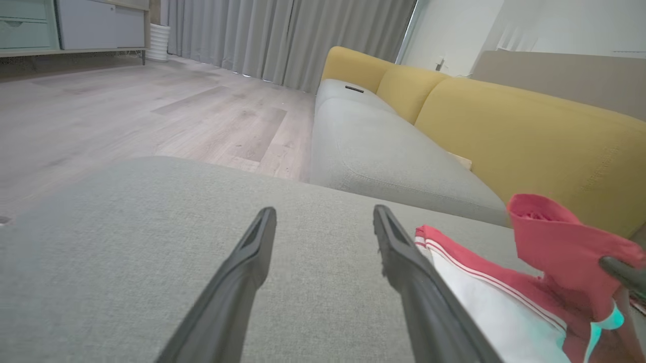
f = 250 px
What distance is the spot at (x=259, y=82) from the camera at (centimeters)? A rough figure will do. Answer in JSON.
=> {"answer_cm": 320}
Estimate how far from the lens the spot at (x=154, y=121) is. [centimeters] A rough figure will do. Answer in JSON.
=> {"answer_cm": 134}
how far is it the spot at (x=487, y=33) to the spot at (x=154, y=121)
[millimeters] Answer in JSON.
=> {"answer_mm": 2129}
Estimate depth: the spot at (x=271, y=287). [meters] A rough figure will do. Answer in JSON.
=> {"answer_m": 0.23}
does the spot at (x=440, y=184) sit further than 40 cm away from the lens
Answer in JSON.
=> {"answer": true}
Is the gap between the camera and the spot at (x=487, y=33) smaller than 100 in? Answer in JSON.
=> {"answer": true}
